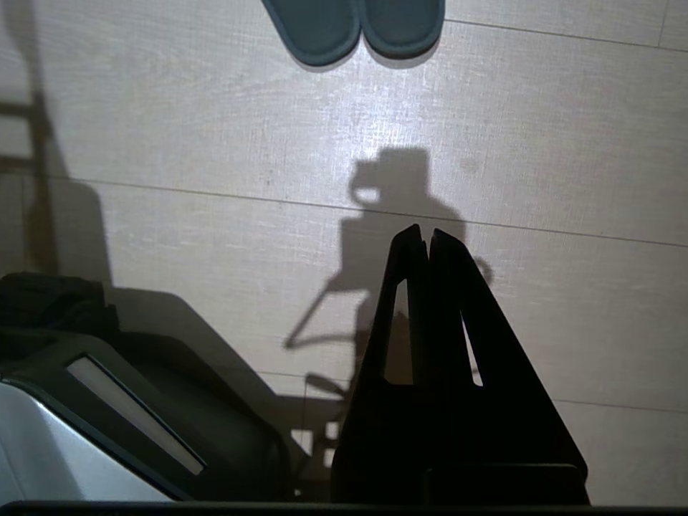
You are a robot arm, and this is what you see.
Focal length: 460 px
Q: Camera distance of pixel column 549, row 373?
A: Around 50.8cm.
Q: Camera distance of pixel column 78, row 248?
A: Around 52.4cm.
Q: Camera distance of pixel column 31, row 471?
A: Around 29.7cm.
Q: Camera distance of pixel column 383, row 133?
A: Around 47.2cm.
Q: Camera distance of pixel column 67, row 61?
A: Around 48.5cm.
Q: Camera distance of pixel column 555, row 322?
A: Around 49.5cm.
